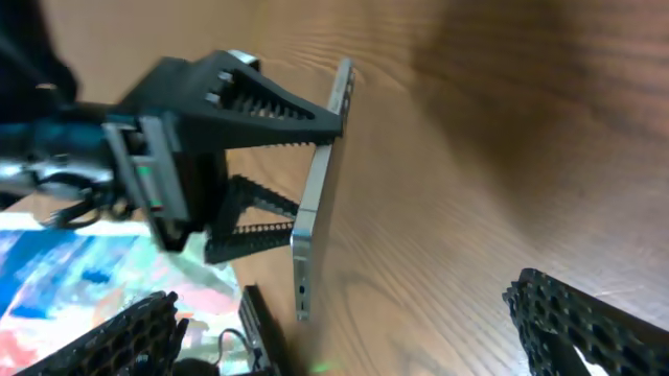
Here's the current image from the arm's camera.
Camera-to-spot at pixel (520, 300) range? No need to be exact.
9 cm
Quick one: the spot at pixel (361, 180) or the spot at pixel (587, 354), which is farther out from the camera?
the spot at pixel (361, 180)
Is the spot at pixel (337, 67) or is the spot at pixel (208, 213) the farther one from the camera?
the spot at pixel (337, 67)
